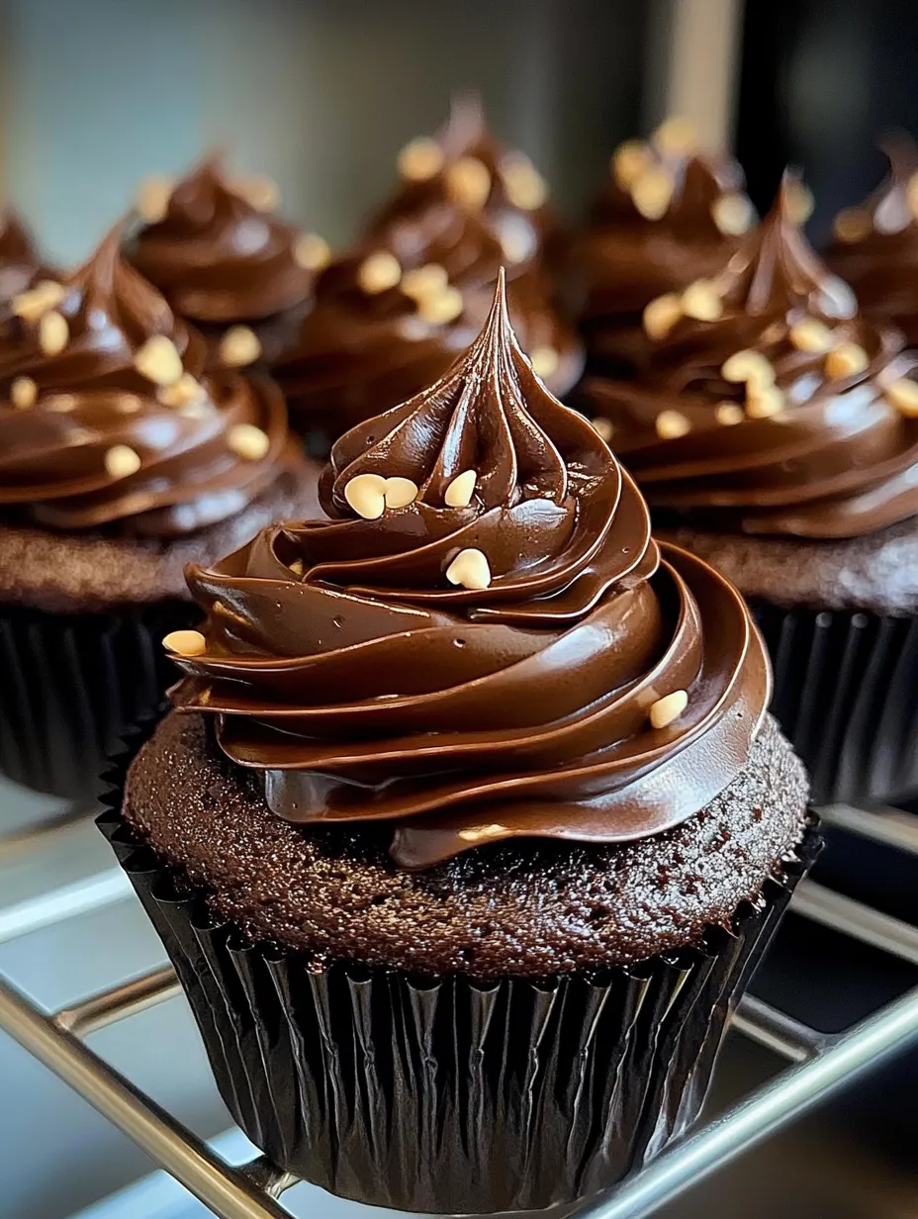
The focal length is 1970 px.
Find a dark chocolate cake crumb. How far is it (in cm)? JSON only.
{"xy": [470, 888], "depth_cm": 18.9}
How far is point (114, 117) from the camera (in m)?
0.322
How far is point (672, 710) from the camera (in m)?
0.191
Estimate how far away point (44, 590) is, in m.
0.253
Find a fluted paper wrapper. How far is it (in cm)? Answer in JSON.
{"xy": [450, 1055], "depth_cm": 19.2}
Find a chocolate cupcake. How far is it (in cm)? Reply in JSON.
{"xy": [429, 283], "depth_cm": 31.2}
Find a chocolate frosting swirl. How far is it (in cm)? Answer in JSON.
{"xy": [489, 656], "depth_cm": 18.9}
